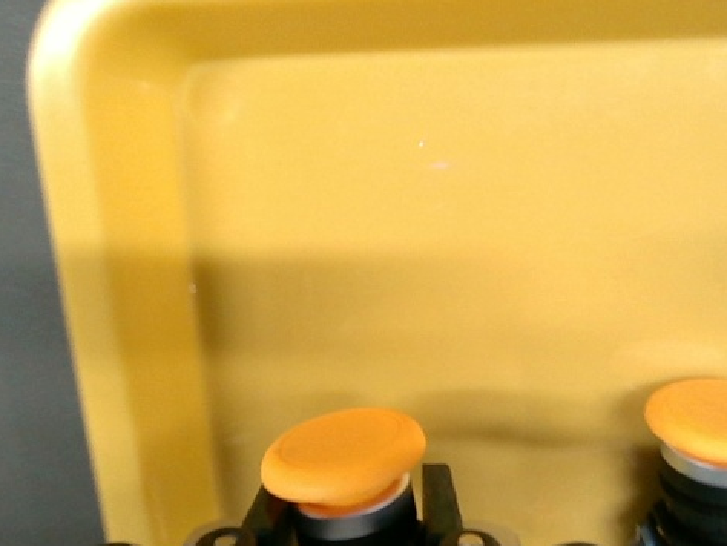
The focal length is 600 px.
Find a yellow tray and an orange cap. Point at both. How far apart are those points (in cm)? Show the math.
Yellow tray: pixel (486, 181), depth ≈ 17.0 cm
Orange cap: pixel (341, 462), depth ≈ 13.1 cm
Difference across the image ≈ 8.0 cm
Depth difference = 17.0 − 13.1 = 3.9 cm
Straight-line distance = √(difference across the image² + depth difference²) = √(8.0² + 3.9²) = 8.9 cm
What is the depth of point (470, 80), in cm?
16.3
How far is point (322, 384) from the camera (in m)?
0.192
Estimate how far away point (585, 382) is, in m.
0.183
